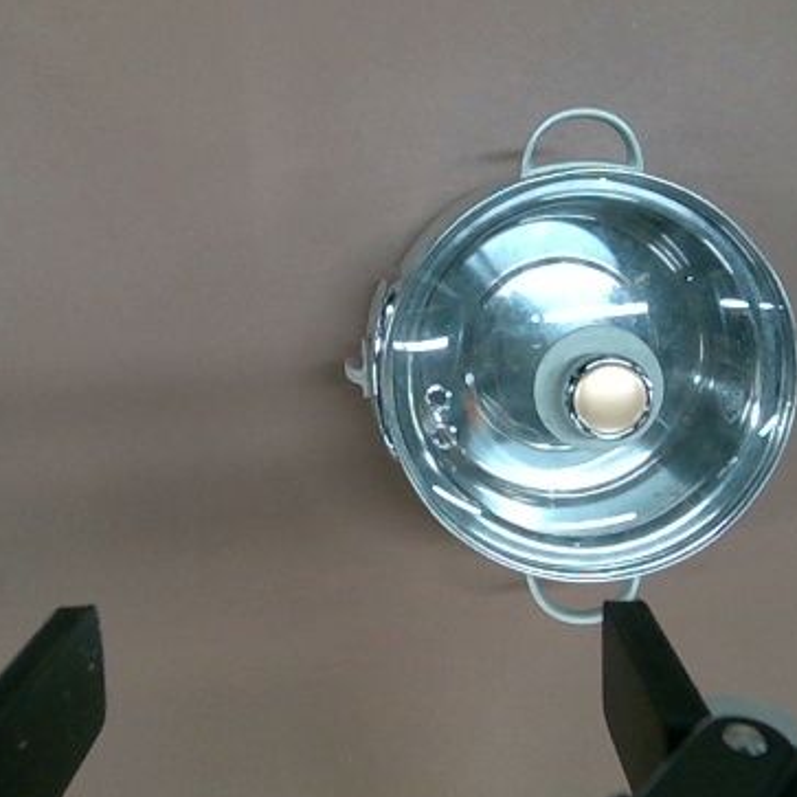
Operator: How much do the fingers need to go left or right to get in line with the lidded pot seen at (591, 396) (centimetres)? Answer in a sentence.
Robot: With respect to the gripper tips, the lateral displacement of the lidded pot seen at (591, 396) is 10.7 centimetres to the right.
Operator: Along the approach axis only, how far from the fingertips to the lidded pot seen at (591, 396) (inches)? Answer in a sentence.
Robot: The fingertips would draw level with the lidded pot seen at (591, 396) after a forward move of 10.8 inches.
